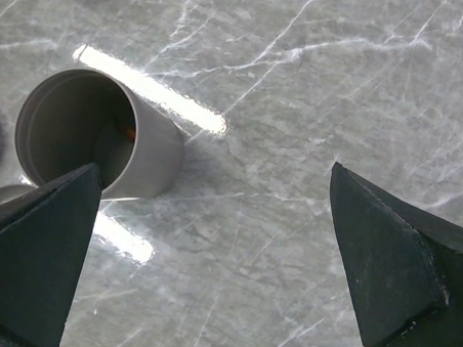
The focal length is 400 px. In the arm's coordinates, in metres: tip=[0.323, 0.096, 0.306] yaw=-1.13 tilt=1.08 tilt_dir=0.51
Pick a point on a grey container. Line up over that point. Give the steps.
Grey container: at (81, 119)
Spot straight below the gripper: (258, 194)
Gap right in the image ≈ -0.175 m
Gap up in the image ≈ 0.072 m
Image right, in the arm's axes = (cos(yaw), sin(yaw)) = (cos(-1.13), sin(-1.13)) = (0.427, -0.904)
Image up, in the arm's axes = (-sin(yaw), cos(yaw)) = (0.904, 0.427)
Move = gap right * image right + gap up * image up = -0.175 * (0.427, -0.904) + 0.072 * (0.904, 0.427) = (-0.010, 0.189) m
New position = tip + move = (0.323, 0.096) + (-0.010, 0.189) = (0.313, 0.285) m
Distance to move = sqrt((-0.010)^2 + 0.189^2) = 0.189 m
Lined up already (within 0.02 m)? 0.189 >= 0.02, so no
